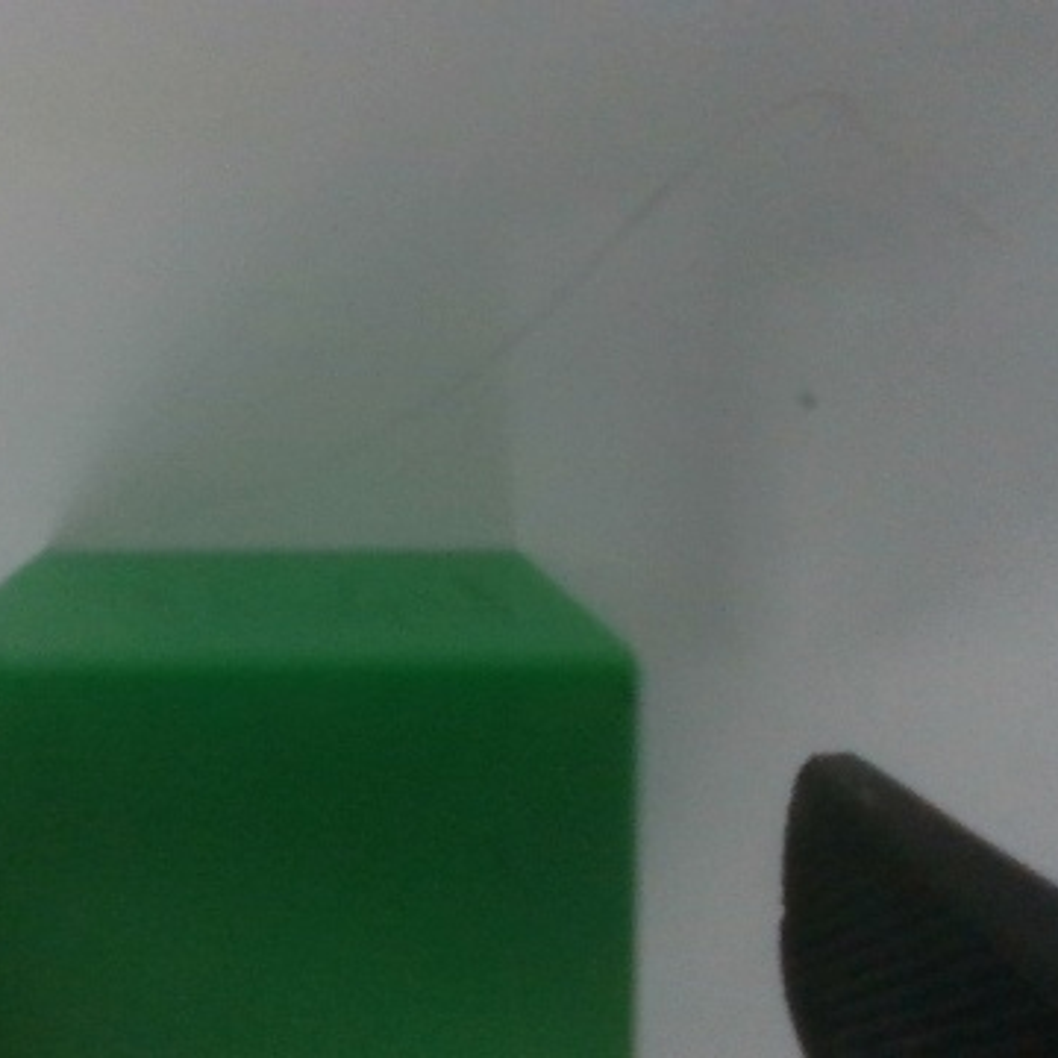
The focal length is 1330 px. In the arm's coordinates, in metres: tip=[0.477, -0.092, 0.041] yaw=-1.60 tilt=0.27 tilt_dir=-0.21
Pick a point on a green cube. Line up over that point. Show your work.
Green cube: at (271, 794)
Where the gripper would land: (394, 855)
Gap right in the picture ≈ -0.010 m
Gap up in the picture ≈ 0.013 m
Picture right, in the arm's axes = (cos(yaw), sin(yaw)) = (cos(-1.60), sin(-1.60)) = (-0.029, -1.000)
Picture up, in the arm's axes = (-sin(yaw), cos(yaw)) = (1.000, -0.029)
Move = gap right * picture right + gap up * picture up = -0.010 * (-0.029, -1.000) + 0.013 * (1.000, -0.029) = (0.013, 0.010) m
Target = tip + move = (0.477, -0.092) + (0.013, 0.010) = (0.490, -0.082) m
Distance to move = sqrt(0.013^2 + 0.010^2) = 0.016 m
Lined up before moving (within 0.02 m)? 0.016 < 0.02, so yes
